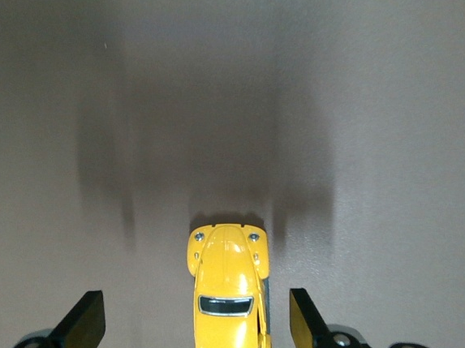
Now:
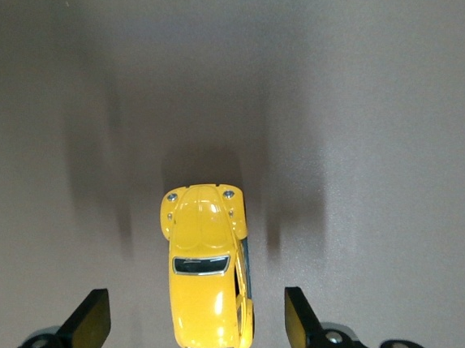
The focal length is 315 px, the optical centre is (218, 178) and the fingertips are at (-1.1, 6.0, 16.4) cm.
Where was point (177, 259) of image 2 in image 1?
[202, 297]
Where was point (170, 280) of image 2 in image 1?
[195, 317]
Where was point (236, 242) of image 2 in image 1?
[259, 283]
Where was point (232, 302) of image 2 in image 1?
[254, 342]
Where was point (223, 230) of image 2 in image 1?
[247, 272]
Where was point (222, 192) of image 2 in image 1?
[248, 234]
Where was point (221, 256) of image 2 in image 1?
[245, 297]
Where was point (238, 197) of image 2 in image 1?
[262, 240]
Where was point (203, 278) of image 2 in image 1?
[227, 319]
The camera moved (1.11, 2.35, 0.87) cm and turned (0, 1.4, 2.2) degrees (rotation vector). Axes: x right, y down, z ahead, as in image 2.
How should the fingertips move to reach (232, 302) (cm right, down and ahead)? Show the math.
In image 1: (254, 342)
Lens distortion: small
Without the rotation = (254, 342) rotated by (0, -1.4, -2.2) degrees = (252, 340)
Disparity in y = 340 − 302 = 38 px
Pixels from centre = 340 − 178 = 162 px
Depth = (focal length × move down − pixels from centre × move ahead) ÷ disparity = (315 × 2.35 − 162 × 0.87) ÷ 38 = (740.25 − 140.94) ÷ 38 = 599.31 ÷ 38 = 15.8 cm
Right of the camera = (x − centre x) × depth ÷ focal length = (232 − 218) × 15.8 ÷ 315 = 0.7 cm
Down from the camera = (y − centre y) × depth ÷ focal length = (302 − 178) × 15.8 ÷ 315 = 6.2 cm
From the fingertips = (right, down, depth) − fingertips = (0.7, 6.2, 15.8) − (-1.1, 6.0, 16.4) = (1.8, 0.2, -0.6) cm
Between the fingers? yes
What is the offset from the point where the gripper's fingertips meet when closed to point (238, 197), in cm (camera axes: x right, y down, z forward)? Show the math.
In image 1: (262, 240)
Lens distortion: small
Without the rotation = (262, 240) rotated by (0, -1.4, -2.2) degrees = (257, 238)
Disparity in y = 238 − 197 = 41 px
Pixels from centre = 238 − 178 = 60 px
Depth = (focal length × move down − pixels from centre × move ahead) ÷ disparity = (315 × 2.35 − 60 × 0.87) ÷ 41 = (740.25 − 52.2) ÷ 41 = 688.05 ÷ 41 = 16.8 cm
Right of the camera = (x − centre x) × depth ÷ focal length = (238 − 218) × 16.8 ÷ 315 = 1.1 cm
Down from the camera = (y − centre y) × depth ÷ focal length = (197 − 178) × 16.8 ÷ 315 = 1.0 cm
From the fingertips = (right, down, depth) − fingertips = (1.1, 1.0, 16.8) − (-1.1, 6.0, 16.4) = (2.2, -5.0, 0.4) cm
Between the fingers? no
